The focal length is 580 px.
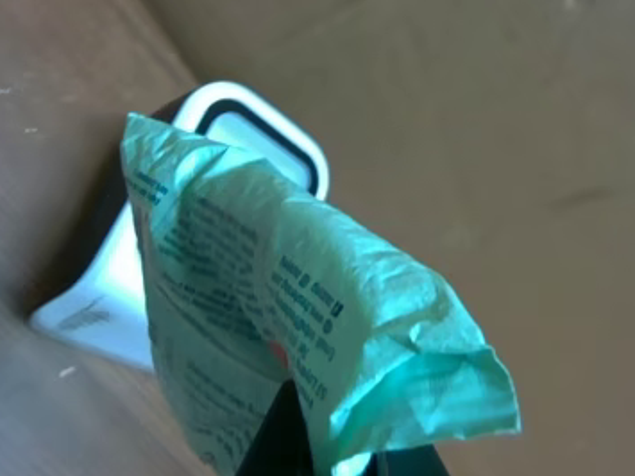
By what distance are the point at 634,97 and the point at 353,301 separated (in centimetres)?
23.1

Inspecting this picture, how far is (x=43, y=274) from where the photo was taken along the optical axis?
275 mm

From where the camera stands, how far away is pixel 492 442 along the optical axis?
0.437 metres

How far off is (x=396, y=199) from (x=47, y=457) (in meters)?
0.220

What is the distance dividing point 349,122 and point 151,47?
12.6 cm

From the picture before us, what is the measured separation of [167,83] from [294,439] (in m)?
0.308

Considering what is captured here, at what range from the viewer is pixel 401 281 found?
8.4 cm

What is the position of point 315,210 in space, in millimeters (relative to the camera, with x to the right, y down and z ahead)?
(0, -5, 98)

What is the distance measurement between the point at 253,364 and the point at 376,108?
239mm

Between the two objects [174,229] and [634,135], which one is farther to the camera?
[634,135]

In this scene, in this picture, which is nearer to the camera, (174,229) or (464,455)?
(174,229)

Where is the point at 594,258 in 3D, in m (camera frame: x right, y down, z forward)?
(0.153, 0.011, 0.309)

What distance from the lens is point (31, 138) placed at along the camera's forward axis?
0.282m

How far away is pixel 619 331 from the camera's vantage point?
0.327 m

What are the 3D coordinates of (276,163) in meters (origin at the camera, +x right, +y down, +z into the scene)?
(-0.019, -0.036, 0.280)

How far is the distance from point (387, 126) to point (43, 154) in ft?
0.581

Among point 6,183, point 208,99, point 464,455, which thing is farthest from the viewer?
point 464,455

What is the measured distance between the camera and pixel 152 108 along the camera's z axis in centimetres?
33.6

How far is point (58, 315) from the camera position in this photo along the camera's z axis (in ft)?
0.828

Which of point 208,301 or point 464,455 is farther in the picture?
point 464,455

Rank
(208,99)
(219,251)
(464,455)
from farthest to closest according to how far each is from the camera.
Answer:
(464,455), (208,99), (219,251)

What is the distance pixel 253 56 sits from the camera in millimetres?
342

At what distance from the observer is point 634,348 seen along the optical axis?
1.079 ft
